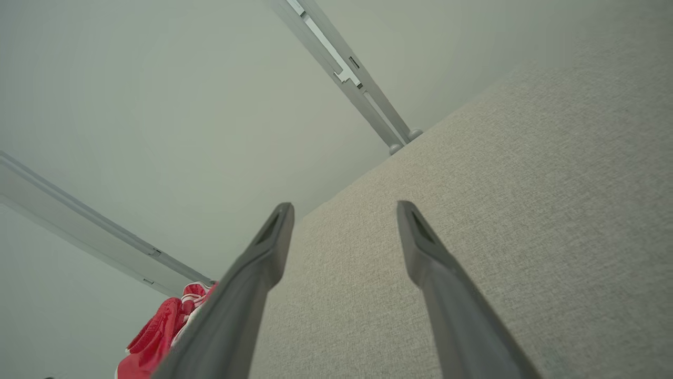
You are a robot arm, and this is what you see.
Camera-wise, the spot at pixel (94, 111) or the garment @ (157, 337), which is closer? the garment @ (157, 337)
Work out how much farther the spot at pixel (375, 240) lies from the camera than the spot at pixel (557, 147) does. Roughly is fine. 0.08m
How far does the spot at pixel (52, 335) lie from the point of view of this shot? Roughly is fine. 0.66m
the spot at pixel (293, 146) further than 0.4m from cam yes
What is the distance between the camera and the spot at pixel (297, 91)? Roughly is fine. 0.69m
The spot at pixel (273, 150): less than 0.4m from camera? no
